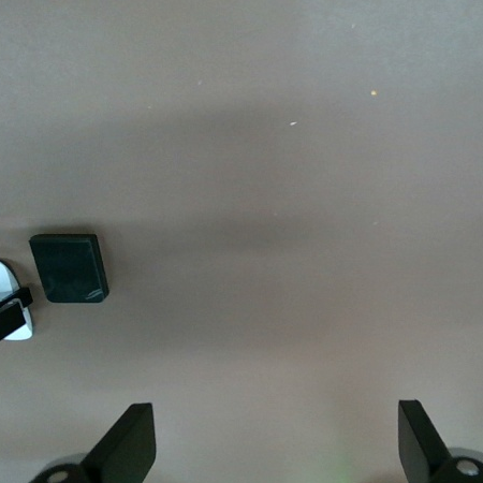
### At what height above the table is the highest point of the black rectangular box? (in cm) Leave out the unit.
2

